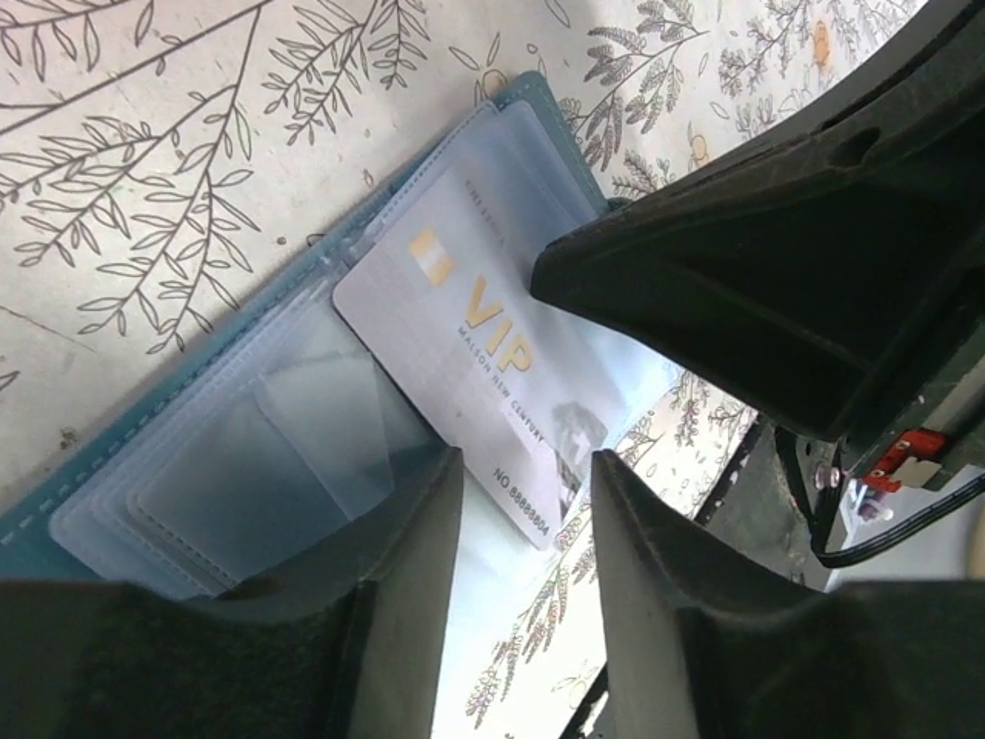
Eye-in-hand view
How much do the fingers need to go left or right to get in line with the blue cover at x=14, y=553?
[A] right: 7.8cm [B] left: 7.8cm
[B] left: 7.8cm
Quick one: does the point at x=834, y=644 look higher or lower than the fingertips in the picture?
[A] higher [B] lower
[B] lower
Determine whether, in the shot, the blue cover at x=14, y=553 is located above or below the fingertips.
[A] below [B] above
[A] below
